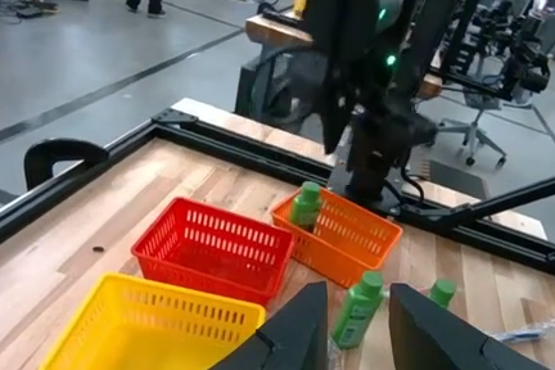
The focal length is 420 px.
How far does the yellow basket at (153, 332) sit to either side of the jaws?
[a] 173 millimeters to the right
[b] 173 millimeters to the left
b
How far ahead, along the approach direction, is the stubby green bottle at (443, 288) from the gripper fingers?
[a] 601 millimeters
[b] 140 millimeters
[c] 290 millimeters
[d] 1247 millimeters
c
Is the stubby green bottle at (443, 288) on the gripper's right or left side?
[a] left
[b] right
b
how far ahead along the gripper direction is the yellow basket
[a] 250 millimeters
[b] 74 millimeters
[c] 136 millimeters
a
